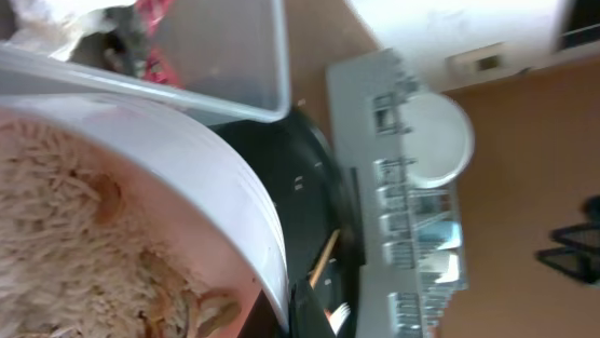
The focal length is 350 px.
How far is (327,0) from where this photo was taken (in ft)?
1.98

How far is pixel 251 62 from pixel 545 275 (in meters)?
1.06

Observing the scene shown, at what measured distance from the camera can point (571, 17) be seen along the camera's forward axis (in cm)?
79.3

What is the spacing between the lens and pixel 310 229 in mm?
435

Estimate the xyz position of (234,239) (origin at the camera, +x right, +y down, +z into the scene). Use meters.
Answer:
(-0.014, 0.015, 0.077)

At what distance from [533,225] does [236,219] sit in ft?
3.71

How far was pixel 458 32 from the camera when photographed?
826 millimetres

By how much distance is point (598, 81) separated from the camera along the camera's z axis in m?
0.96

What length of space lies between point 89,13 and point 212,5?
0.273 ft

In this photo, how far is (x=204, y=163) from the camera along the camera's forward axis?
8.8 cm

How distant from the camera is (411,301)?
480 mm

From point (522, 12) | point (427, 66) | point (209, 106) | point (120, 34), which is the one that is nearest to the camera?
point (209, 106)

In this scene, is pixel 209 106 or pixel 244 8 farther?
pixel 244 8

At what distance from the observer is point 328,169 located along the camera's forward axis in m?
0.48

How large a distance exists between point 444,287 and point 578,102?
674mm

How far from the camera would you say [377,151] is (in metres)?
0.52

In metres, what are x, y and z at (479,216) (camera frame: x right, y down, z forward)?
(0.537, 0.142, 1.058)

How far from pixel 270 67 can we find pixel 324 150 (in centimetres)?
24.0

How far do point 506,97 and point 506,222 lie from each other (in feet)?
1.23

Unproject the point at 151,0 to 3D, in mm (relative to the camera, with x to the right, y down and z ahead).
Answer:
(-95, -108, 222)

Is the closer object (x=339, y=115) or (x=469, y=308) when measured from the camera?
(x=339, y=115)

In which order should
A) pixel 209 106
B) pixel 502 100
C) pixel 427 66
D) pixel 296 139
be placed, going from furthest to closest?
pixel 502 100
pixel 427 66
pixel 296 139
pixel 209 106

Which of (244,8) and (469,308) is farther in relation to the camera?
(469,308)
